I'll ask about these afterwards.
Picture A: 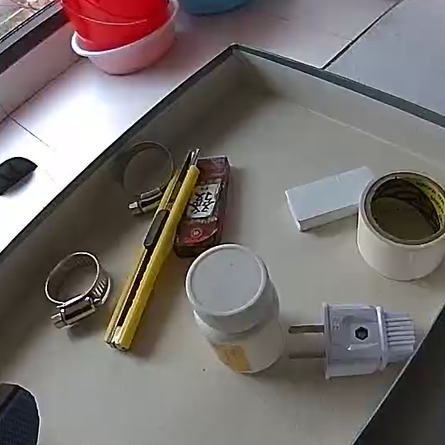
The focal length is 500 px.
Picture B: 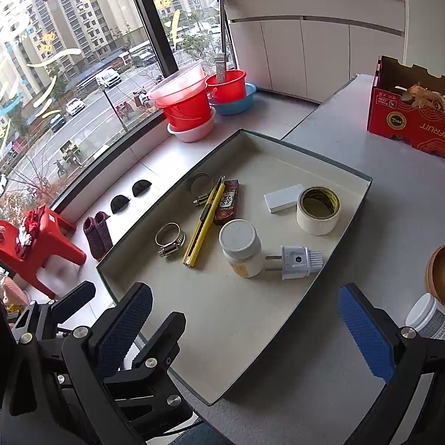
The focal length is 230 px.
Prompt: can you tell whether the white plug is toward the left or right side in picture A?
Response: right

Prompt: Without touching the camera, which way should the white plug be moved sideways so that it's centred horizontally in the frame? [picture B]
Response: left

